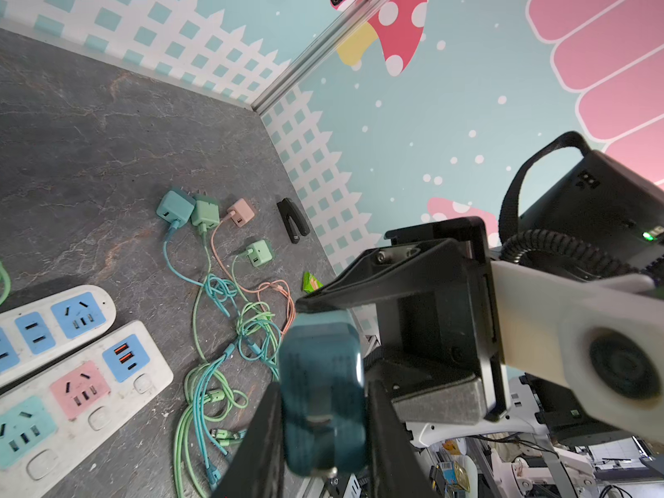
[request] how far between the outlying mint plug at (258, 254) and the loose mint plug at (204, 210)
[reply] ~122 mm.
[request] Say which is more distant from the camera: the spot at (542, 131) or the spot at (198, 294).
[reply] The spot at (542, 131).
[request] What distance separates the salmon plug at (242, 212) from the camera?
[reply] ~525 mm.
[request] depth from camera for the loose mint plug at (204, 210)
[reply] ~447 mm.
